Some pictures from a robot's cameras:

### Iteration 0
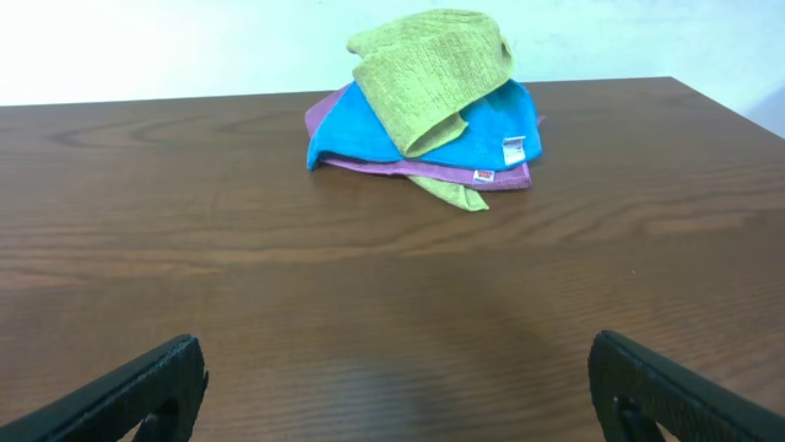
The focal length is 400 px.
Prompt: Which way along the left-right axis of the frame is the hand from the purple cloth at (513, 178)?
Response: left


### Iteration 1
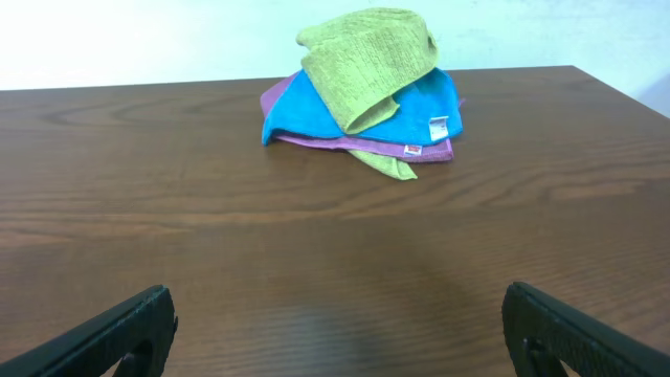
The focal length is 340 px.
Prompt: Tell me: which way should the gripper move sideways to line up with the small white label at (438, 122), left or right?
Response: right

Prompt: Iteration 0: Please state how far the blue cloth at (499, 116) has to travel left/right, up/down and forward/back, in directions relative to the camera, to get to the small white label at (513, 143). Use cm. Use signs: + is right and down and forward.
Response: (+1.4, +2.6, +0.1)

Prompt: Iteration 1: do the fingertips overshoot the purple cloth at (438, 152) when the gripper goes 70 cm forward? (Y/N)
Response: Y.

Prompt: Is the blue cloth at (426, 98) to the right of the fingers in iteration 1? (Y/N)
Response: Y.

